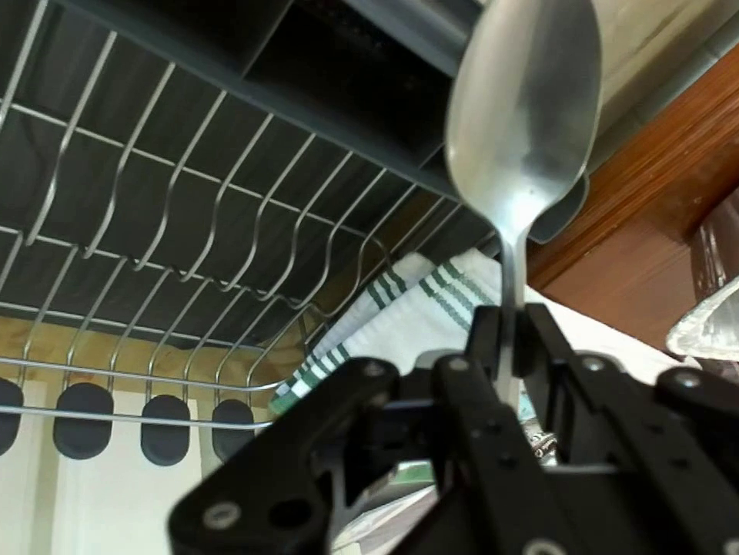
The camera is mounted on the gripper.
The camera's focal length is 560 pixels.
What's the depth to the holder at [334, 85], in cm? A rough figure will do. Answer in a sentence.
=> The holder at [334, 85] is at a depth of 25 cm.
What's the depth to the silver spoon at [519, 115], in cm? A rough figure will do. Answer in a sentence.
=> The silver spoon at [519, 115] is at a depth of 15 cm.
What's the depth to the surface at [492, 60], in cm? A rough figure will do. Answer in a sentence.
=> The surface at [492, 60] is at a depth of 15 cm.
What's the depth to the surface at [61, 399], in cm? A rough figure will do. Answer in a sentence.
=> The surface at [61, 399] is at a depth of 44 cm.
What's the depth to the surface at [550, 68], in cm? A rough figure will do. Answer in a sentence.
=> The surface at [550, 68] is at a depth of 15 cm.
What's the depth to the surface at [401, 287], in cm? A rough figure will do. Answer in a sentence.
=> The surface at [401, 287] is at a depth of 41 cm.
